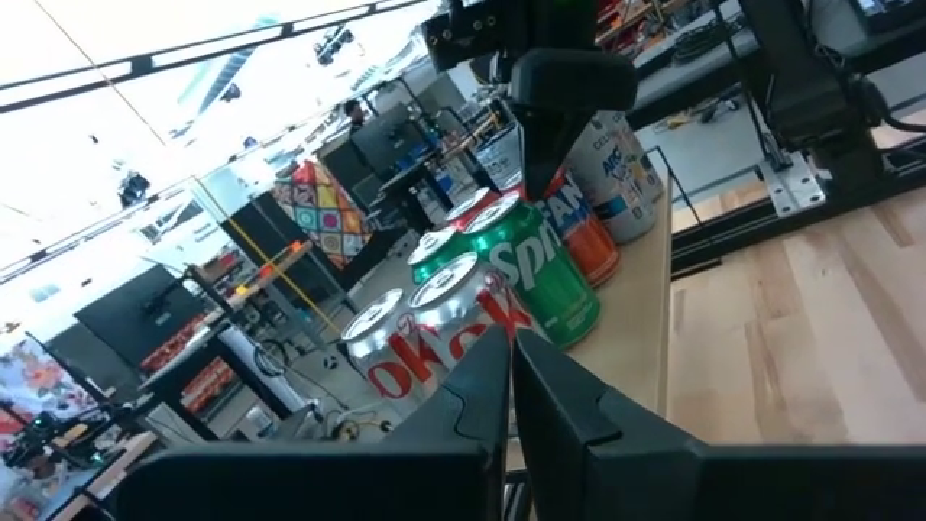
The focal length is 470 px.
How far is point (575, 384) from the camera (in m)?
0.075
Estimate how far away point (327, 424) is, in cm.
315.8
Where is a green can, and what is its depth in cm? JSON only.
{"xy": [442, 245], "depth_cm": 38.4}
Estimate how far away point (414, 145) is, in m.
4.043
